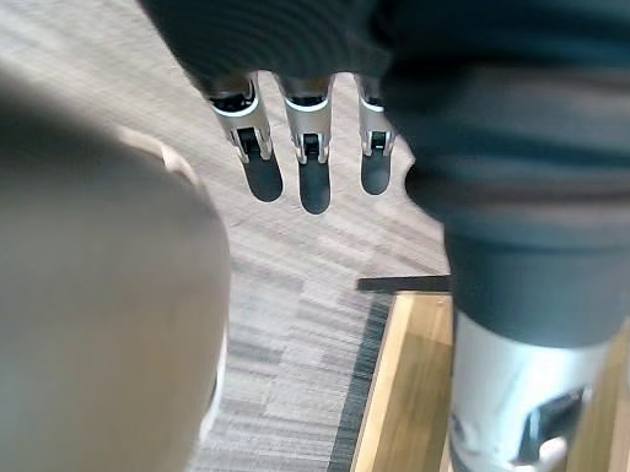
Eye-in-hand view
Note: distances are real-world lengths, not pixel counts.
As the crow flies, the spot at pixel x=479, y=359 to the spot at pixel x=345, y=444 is 0.663 meters.
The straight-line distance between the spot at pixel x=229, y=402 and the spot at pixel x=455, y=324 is 0.565 meters.
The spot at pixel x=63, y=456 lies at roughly 0.107 meters from the camera.
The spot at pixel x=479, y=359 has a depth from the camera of 0.064 meters.
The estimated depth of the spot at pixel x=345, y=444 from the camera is 0.630 meters.
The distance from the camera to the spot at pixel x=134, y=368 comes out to 0.138 meters.
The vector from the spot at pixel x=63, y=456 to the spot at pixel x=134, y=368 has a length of 0.034 meters.
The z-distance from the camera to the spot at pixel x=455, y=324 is 0.068 meters.
